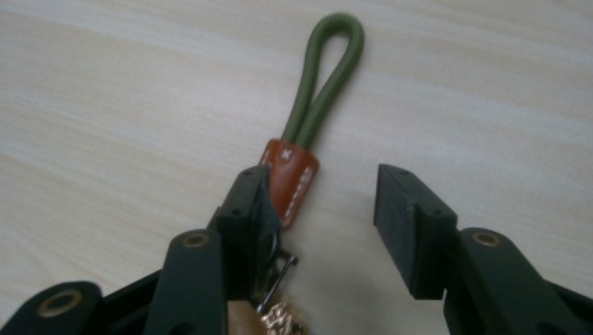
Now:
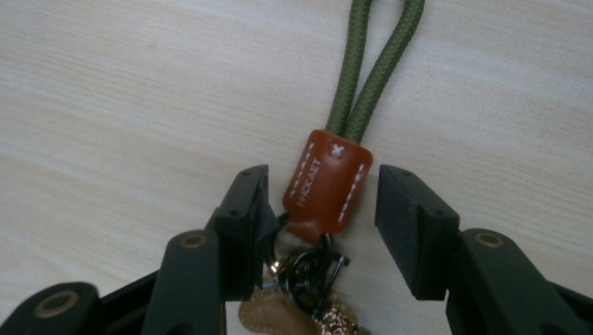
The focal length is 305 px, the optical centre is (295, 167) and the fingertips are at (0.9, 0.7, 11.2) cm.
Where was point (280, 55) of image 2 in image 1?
[251, 84]
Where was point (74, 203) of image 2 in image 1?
[66, 202]
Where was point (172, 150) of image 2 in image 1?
[156, 159]
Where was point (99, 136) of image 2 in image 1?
[99, 147]
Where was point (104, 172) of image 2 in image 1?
[97, 176]
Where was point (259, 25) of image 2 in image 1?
[236, 62]
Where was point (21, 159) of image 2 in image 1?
[32, 165]
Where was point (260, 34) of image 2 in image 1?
[236, 69]
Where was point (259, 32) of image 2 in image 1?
[236, 68]
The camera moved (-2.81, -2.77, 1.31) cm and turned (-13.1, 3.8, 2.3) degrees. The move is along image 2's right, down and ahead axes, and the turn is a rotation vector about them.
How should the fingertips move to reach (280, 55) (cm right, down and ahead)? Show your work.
In image 1: (251, 84)
Lens distortion: small
With the camera's turn undone = (251, 84) rotated by (13.1, -3.8, -2.3) degrees = (220, 3)
Disparity in x = 220 - 280 = -60 px
Pixels from centre = 220 - 295 = -75 px
Depth = (focal length * move right - pixels from centre * move ahead) / disparity = (305 * (-2.81) - (-75) * 1.31) / (-60) = (-857.05 - (-98.25)) / (-60) = -758.8 / (-60) = 12.6 cm
Right of the camera = (x - centre x) * depth / focal length = (280 - 295) * 12.6 / 305 = -0.6 cm
Down from the camera = (y - centre y) * depth / focal length = (55 - 167) * 12.6 / 305 = -4.6 cm
From the fingertips = (right, down, depth) - fingertips = (-0.6, -4.6, 12.6) - (0.9, 0.7, 11.2) = (-1.5, -5.3, 1.4) cm
If I closed now, would that point be between the fingertips? no
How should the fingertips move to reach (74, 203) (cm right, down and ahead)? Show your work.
In image 1: (66, 202)
Lens distortion: small
With the camera's turn undone = (66, 202) rotated by (13.1, -3.8, -2.3) degrees = (34, 142)
Disparity in y = 142 - 203 = -61 px
Pixels from centre = 142 - 167 = -25 px
Depth = (focal length * move down - pixels from centre * move ahead) / disparity = (305 * (-2.77) - (-25) * 1.31) / (-61) = (-844.85 - (-32.75)) / (-61) = -812.1 / (-61) = 13.3 cm
Right of the camera = (x - centre x) * depth / focal length = (74 - 295) * 13.3 / 305 = -9.6 cm
Down from the camera = (y - centre y) * depth / focal length = (203 - 167) * 13.3 / 305 = 1.6 cm
From the fingertips = (right, down, depth) - fingertips = (-9.6, 1.6, 13.3) - (0.9, 0.7, 11.2) = (-10.5, 0.9, 2.1) cm
If I closed now, would that point be between the fingertips? no
